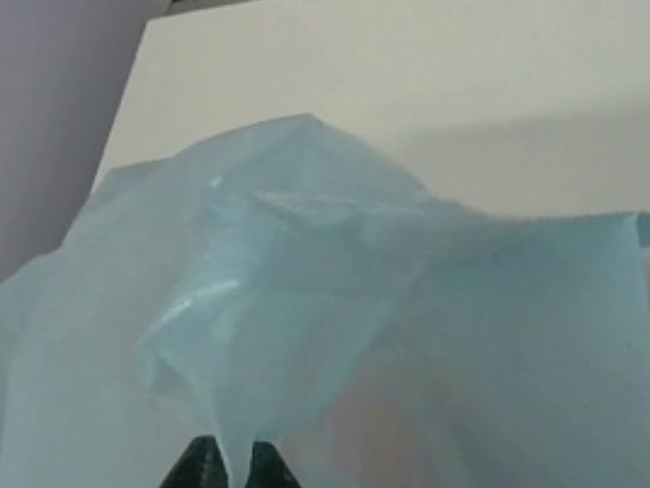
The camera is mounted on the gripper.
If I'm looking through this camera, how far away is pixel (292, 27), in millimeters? 489 mm
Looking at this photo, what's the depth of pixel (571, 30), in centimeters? 34.4 cm
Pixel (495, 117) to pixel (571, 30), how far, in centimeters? 3.8 cm
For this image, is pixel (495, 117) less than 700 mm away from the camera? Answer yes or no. yes
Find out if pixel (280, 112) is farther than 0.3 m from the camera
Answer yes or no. yes
